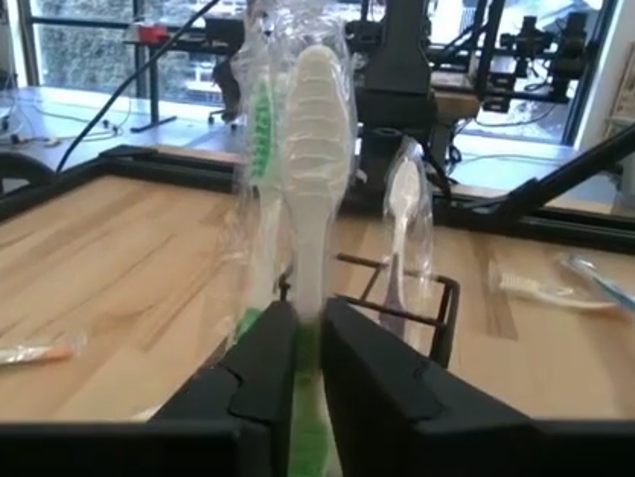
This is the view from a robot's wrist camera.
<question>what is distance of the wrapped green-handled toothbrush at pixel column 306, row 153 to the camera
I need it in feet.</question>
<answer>0.3</answer>
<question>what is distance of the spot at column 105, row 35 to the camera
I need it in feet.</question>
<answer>14.6</answer>
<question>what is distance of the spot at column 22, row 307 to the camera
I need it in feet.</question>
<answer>1.1</answer>
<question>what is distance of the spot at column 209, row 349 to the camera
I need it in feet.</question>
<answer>1.1</answer>
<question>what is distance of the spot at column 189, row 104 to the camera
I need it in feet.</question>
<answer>14.6</answer>
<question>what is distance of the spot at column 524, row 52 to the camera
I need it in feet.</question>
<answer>7.8</answer>
